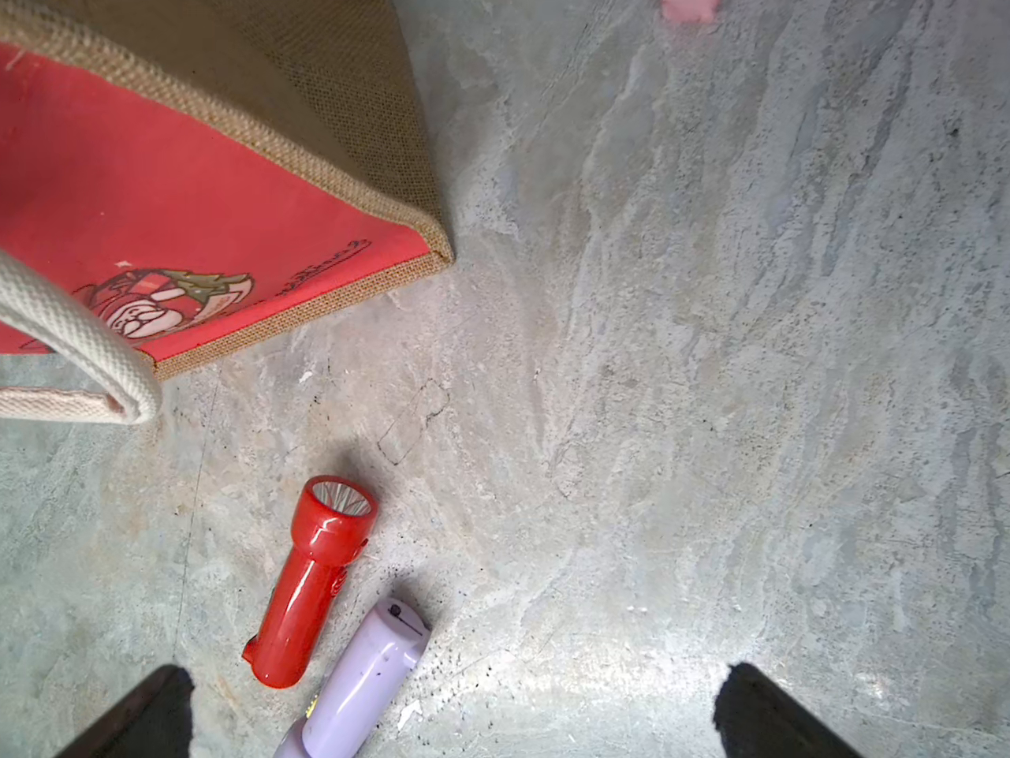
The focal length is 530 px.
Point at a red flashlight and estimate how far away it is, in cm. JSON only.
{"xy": [332, 518], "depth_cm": 28.9}
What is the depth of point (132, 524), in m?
0.403
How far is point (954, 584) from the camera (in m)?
0.225
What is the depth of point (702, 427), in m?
0.262
